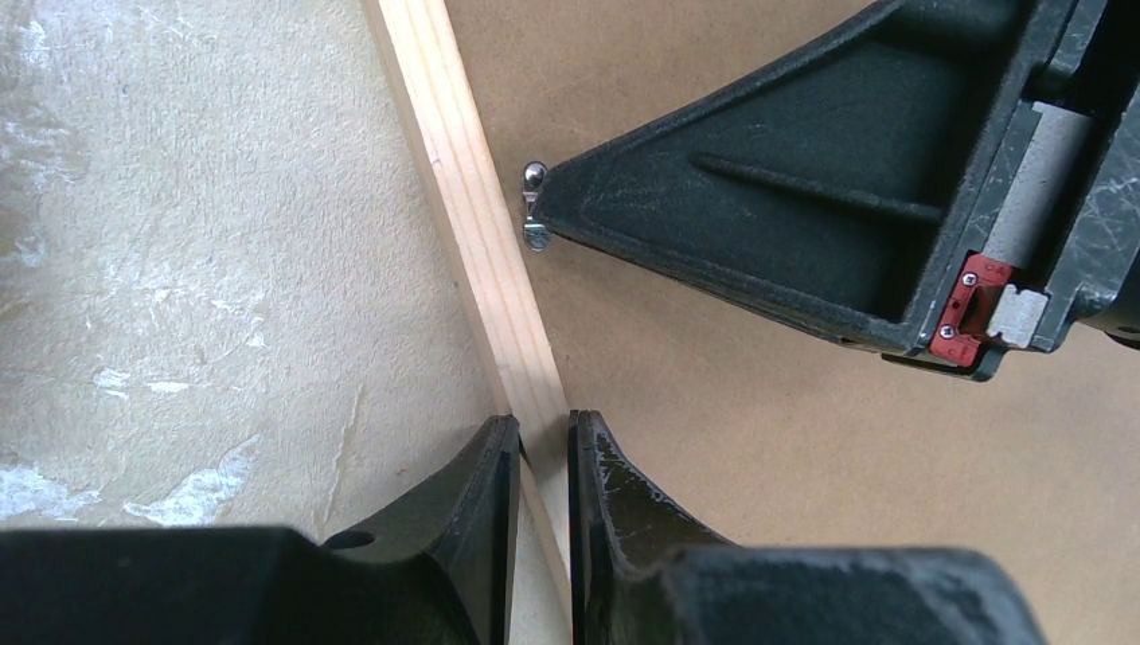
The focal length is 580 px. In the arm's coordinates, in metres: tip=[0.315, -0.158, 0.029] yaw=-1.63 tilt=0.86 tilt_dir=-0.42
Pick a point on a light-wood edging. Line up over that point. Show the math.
Light-wood edging: at (464, 202)
Spot straight below the gripper: (545, 424)
Offset right in the picture ≈ -0.021 m
Offset up in the picture ≈ 0.055 m
Picture right, in the arm's axes = (cos(yaw), sin(yaw)) = (cos(-1.63), sin(-1.63)) = (-0.059, -0.998)
Picture up, in the arm's axes = (-sin(yaw), cos(yaw)) = (0.998, -0.059)
Move = offset right × picture right + offset up × picture up = -0.021 × (-0.059, -0.998) + 0.055 × (0.998, -0.059) = (0.056, 0.018) m
Goal = tip + move = (0.315, -0.158) + (0.056, 0.018) = (0.371, -0.140) m
Distance to move = √(0.056² + 0.018²) = 0.059 m
Already lined up (within 0.02 m)? 0.059 ≥ 0.02, so no
